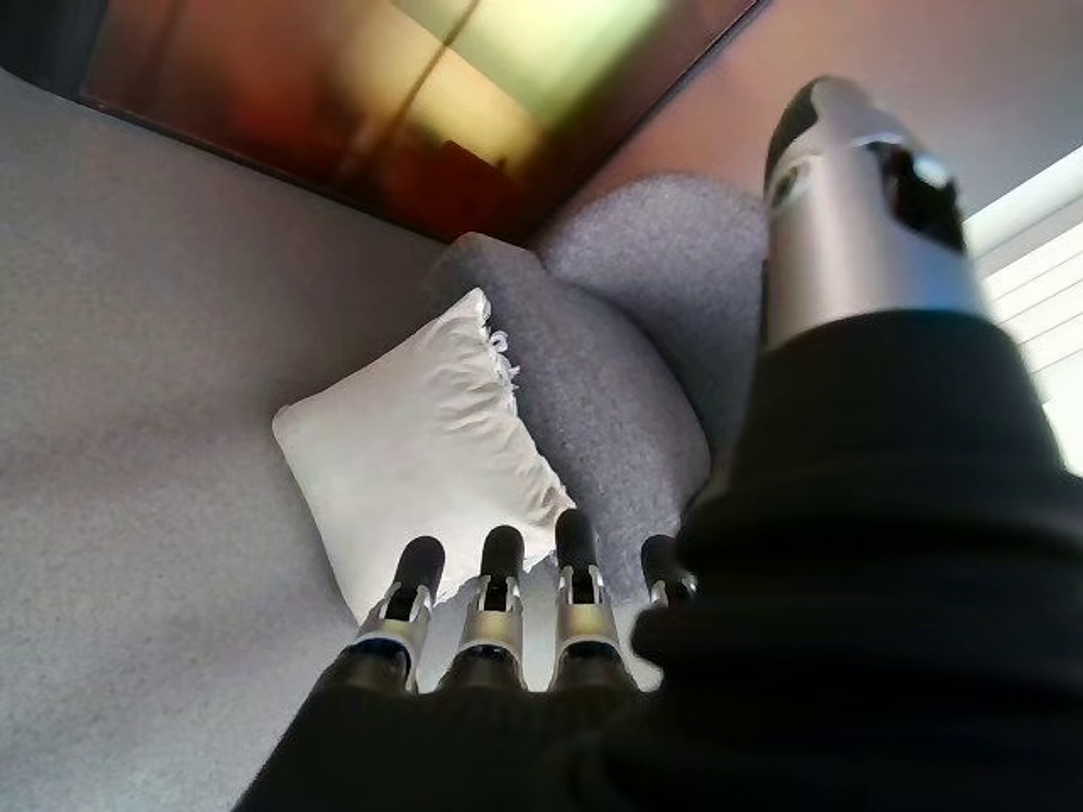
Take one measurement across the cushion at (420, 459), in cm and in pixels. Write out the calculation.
Physical span: about 33.8 cm
Opposite edges: (379, 361), (470, 576)
Span in the image = sqrt((470 - 379)^2 + (576 - 361)^2) = 233 px
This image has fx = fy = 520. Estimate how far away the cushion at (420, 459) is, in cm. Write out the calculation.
Distance = focal length * physical span / span in the image = 520 * 33.8 / 233 = 75.4 cm
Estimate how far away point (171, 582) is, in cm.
67.1
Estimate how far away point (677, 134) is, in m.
1.476
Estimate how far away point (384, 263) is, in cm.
133.8
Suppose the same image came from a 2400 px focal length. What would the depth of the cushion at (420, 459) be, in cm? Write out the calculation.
Distance = focal length * physical span / span in the image = 2400 * 33.8 / 233 = 348.2 cm
